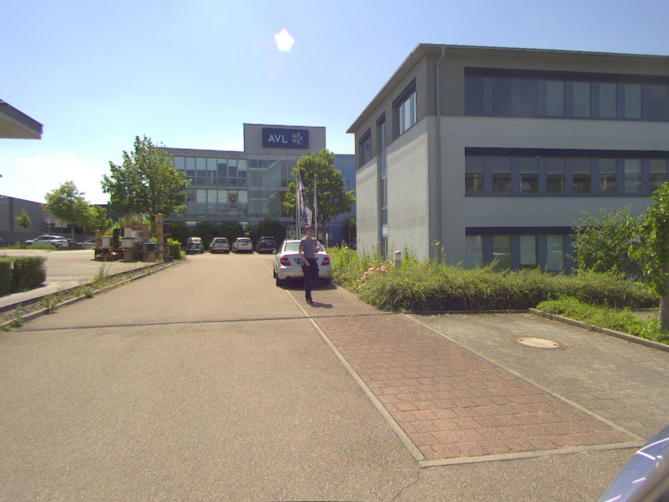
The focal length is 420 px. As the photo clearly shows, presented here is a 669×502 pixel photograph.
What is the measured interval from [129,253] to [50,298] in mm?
17724

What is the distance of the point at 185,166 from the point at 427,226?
122 ft

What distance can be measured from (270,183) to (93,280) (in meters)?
40.2

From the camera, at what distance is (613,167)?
68.3ft

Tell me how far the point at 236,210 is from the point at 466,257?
3621 cm

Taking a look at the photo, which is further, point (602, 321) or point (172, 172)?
point (172, 172)

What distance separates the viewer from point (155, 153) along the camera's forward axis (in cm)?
3890

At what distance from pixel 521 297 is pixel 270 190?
44.9 metres

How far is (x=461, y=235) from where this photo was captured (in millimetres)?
17272

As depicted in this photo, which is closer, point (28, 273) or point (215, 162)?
point (28, 273)

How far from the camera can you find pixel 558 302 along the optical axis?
848 centimetres

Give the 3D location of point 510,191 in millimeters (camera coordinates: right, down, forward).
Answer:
(7375, -2408, 17774)

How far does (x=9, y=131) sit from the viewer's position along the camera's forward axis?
1315 centimetres

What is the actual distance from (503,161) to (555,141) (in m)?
2.32

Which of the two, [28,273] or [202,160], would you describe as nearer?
[28,273]

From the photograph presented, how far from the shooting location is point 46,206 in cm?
4038

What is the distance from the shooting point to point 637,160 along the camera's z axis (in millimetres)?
18844

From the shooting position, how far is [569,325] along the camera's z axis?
7.62 metres

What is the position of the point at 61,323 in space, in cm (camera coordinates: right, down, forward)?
(-493, 126, 731)

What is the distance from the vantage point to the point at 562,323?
7748 mm

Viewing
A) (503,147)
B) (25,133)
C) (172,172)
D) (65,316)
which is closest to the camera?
(65,316)

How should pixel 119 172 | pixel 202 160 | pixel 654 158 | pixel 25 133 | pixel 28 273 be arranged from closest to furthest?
pixel 28 273
pixel 25 133
pixel 654 158
pixel 119 172
pixel 202 160

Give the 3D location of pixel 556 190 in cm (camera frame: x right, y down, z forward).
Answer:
(948, -252, 1818)
